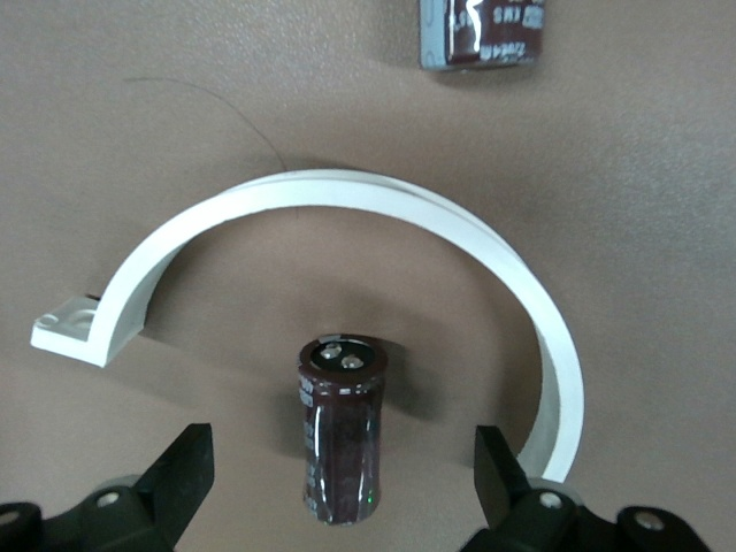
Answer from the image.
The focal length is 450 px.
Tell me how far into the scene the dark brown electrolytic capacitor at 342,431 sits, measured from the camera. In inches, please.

5.6 inches from the camera.

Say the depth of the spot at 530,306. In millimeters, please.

125 millimeters.

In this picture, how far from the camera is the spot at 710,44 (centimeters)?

Approximately 11.9 centimeters.

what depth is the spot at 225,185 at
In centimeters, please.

Somewhere near 14.3 centimeters.

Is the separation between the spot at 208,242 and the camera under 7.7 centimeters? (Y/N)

N

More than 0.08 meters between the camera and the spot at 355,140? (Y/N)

Y

